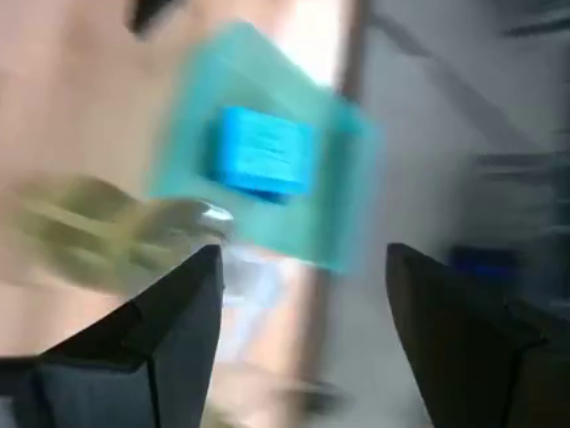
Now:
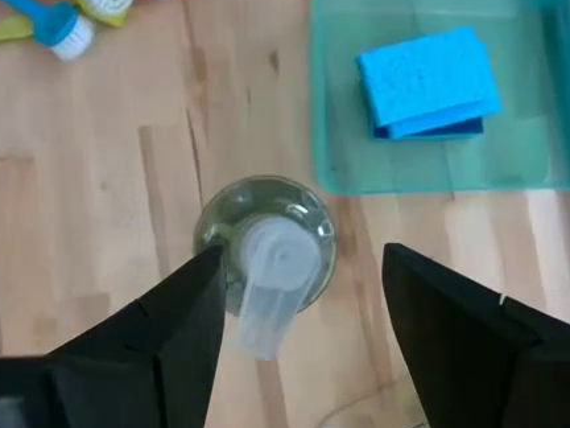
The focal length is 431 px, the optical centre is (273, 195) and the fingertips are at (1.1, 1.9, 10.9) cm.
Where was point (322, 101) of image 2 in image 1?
[190, 131]
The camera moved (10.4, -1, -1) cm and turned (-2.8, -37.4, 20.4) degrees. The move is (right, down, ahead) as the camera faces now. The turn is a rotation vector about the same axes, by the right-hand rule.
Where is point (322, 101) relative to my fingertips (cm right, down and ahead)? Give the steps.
Same point in image 1: (190, 131)
Lens distortion: small
With the camera's turn undone = (190, 131) rotated by (2.8, 37.4, -20.4) degrees = (457, 85)
Disparity in x = 457 − 322 = 135 px
Pixels from centre = 457 − 273 = 184 px
Depth = (focal length × move right − pixels from centre × move ahead) ÷ disparity = (431 × 10.4 − 184 × (-1)) ÷ 135 = (4482.4 − (-184)) ÷ 135 = 4666.4 ÷ 135 = 34.6 cm
Right of the camera = (x − centre x) × depth ÷ focal length = (322 − 273) × 34.6 ÷ 431 = 3.9 cm
Down from the camera = (y − centre y) × depth ÷ focal length = (101 − 195) × 34.6 ÷ 431 = -7.5 cm
From the fingertips = (right, down, depth) − fingertips = (3.9, -7.5, 34.6) − (1.1, 1.9, 10.9) = (2.8, -9.4, 23.7) cm
Would closing now pinch that exact spot? no
